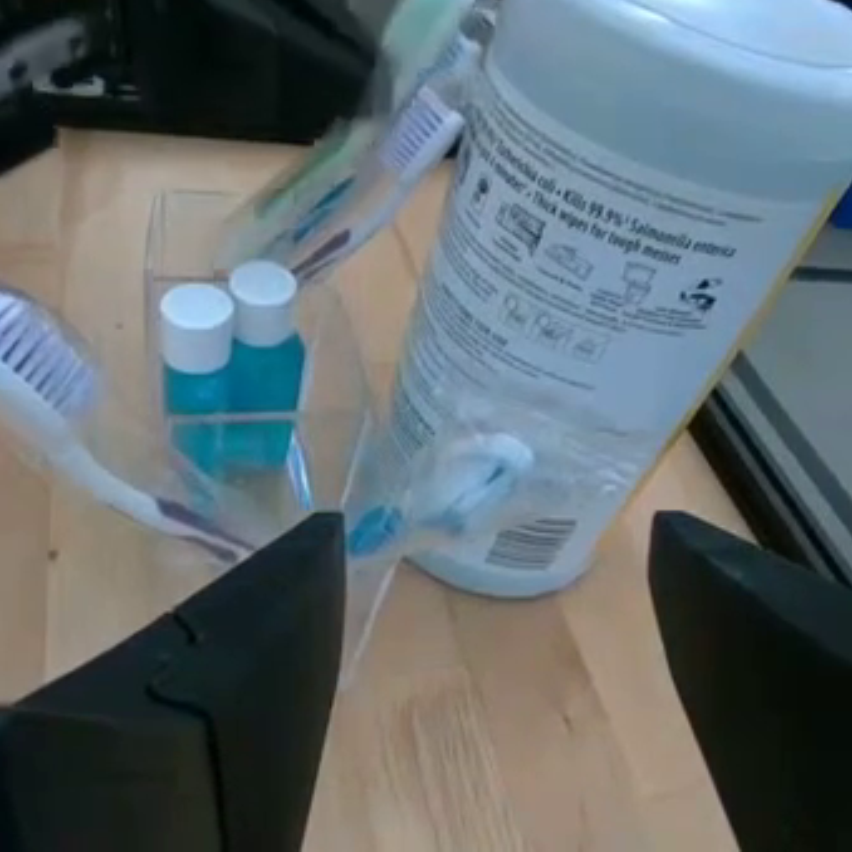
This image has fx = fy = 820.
**How far does the printed label at x=579, y=224 sit from the gripper fingertips?**
~4.6 in

